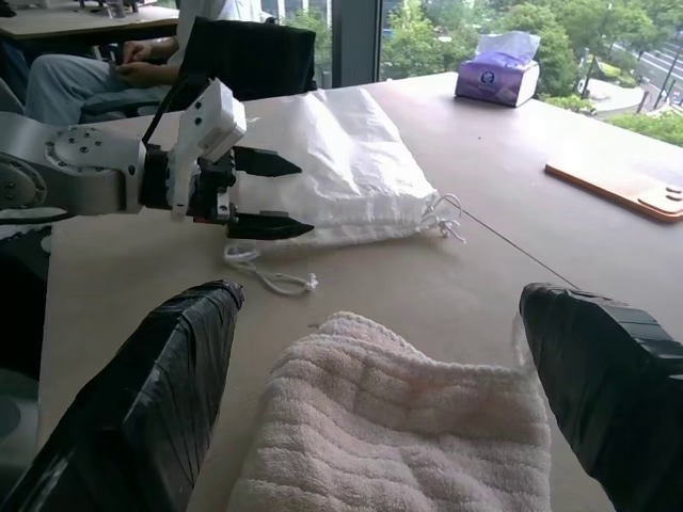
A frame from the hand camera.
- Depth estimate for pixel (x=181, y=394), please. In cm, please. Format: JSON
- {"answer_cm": 6.8}
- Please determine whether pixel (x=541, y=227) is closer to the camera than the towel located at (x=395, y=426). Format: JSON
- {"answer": false}
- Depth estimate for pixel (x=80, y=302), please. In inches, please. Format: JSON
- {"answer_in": 12.9}
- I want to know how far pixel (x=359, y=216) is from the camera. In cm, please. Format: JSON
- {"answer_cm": 38.1}
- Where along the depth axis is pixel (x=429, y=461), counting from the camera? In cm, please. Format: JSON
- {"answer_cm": 18.2}
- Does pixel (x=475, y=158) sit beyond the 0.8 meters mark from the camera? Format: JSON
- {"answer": false}
